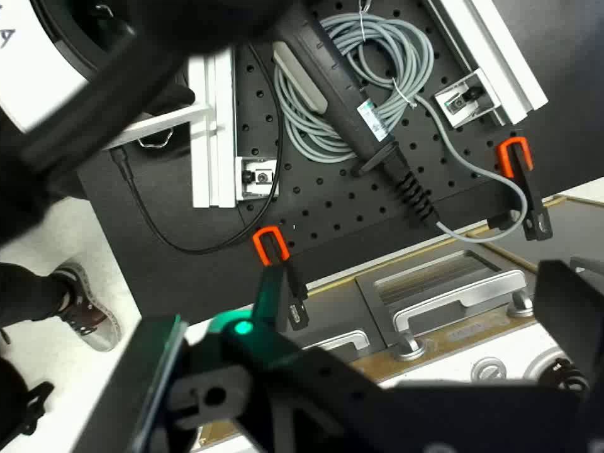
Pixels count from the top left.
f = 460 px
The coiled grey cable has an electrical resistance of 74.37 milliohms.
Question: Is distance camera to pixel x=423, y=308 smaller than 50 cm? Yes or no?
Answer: No

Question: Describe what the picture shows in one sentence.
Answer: A black perforated board holds a coiled grey cable, a dark handheld tool, aluminium rails and orange-tipped clamps, with a silver-handled appliance beside it and a person's shoe on the pale floor.

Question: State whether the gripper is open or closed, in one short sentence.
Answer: The gripper looks open.

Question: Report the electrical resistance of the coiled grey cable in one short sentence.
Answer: The coiled grey cable's resistance is 74.37 milliohms.

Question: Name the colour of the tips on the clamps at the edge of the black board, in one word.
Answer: Orange

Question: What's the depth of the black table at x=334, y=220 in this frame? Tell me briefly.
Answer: It's 48.4 cm away.

